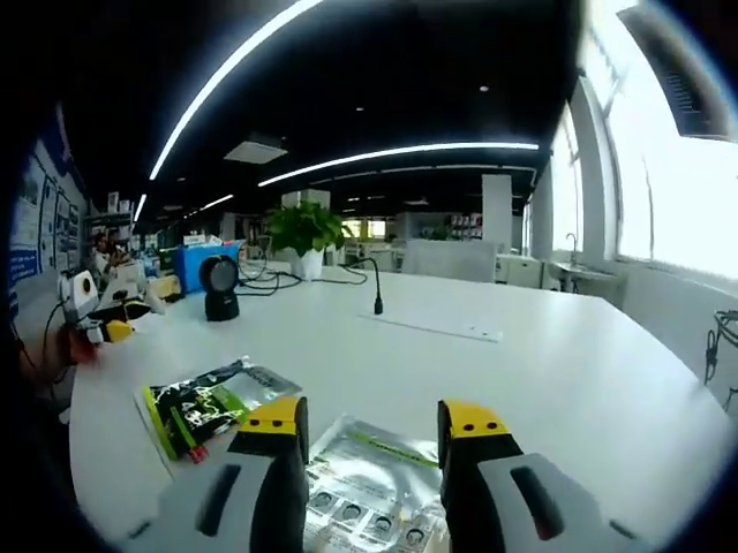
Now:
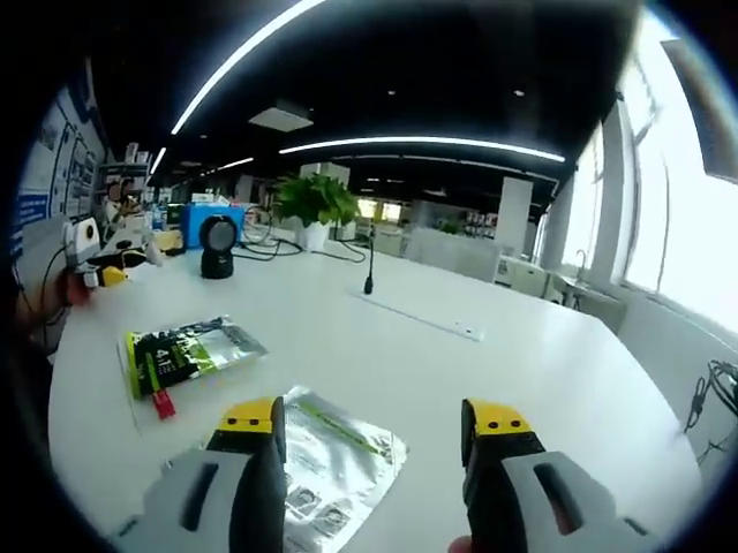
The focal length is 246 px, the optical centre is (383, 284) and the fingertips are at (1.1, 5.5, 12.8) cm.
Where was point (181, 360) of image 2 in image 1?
[211, 410]
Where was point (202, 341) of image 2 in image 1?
[228, 387]
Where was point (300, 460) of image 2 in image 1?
[366, 489]
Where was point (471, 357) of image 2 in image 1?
[491, 359]
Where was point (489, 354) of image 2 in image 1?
[508, 352]
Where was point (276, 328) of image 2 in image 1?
[297, 362]
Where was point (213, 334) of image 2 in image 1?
[238, 378]
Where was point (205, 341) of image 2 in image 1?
[232, 387]
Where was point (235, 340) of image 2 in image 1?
[263, 381]
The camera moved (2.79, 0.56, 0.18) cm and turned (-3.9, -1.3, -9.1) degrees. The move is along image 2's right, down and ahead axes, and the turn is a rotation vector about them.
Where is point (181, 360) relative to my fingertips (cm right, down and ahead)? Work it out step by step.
Match in image 1: (211, 410)
Lens distortion: too large to triangulate
Depth by eye: about 17.1 cm
Right of the camera: about -19.9 cm
Down from the camera: about 7.4 cm
From the fingertips = (right, down, depth) - fingertips = (-19.9, 7.4, 17.1) - (1.1, 5.5, 12.8) = (-21.0, 1.9, 4.3) cm
If I closed now, would that point be between the fingertips? no
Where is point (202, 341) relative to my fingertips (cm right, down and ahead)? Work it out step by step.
Match in image 1: (228, 387)
Lens distortion: too large to triangulate
Depth by eye: about 21.3 cm
Right of the camera: about -20.2 cm
Down from the camera: about 6.3 cm
From the fingertips = (right, down, depth) - fingertips = (-20.2, 6.3, 21.3) - (1.1, 5.5, 12.8) = (-21.3, 0.8, 8.5) cm
If I closed now, would that point be between the fingertips? no
